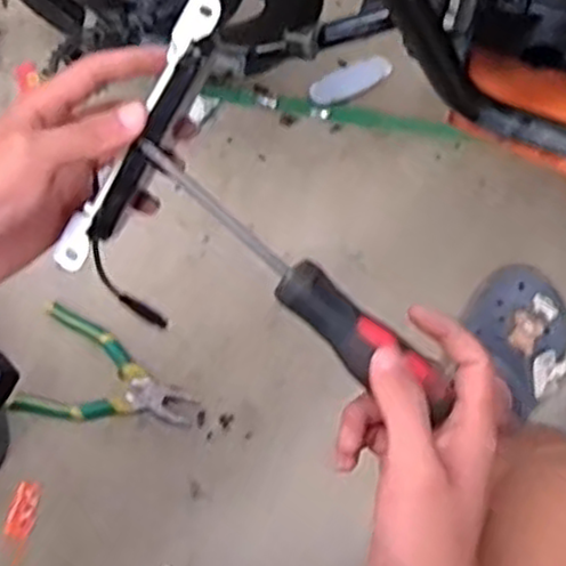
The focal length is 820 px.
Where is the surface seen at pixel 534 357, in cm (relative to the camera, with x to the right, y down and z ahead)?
(25.9, 7.5, 86.5)

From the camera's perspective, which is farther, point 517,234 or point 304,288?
point 517,234

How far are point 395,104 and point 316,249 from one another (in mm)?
214

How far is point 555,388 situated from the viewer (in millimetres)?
885

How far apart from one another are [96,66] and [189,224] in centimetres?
50.4

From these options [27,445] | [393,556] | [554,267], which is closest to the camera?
[393,556]

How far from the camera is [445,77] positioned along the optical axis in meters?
0.633

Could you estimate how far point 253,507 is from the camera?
2.891 feet

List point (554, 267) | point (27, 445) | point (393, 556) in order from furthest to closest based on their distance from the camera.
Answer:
point (554, 267), point (27, 445), point (393, 556)

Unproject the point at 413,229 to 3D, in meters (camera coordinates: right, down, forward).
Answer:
(0.153, -0.063, 0.959)

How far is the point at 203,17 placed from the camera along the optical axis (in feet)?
1.287

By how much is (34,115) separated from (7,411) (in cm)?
54.0

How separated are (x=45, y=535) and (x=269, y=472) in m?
0.235

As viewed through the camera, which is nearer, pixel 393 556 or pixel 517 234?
pixel 393 556

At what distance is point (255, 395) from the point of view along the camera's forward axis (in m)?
0.905

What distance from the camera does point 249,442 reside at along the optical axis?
2.926 ft

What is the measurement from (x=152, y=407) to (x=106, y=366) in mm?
72

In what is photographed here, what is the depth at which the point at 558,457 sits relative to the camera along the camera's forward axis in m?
0.470

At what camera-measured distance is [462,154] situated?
984 mm

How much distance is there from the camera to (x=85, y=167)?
0.441m

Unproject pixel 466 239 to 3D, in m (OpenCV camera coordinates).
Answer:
(0.215, -0.053, 0.963)

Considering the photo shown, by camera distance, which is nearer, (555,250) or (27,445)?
(27,445)

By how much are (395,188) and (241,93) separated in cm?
21.9
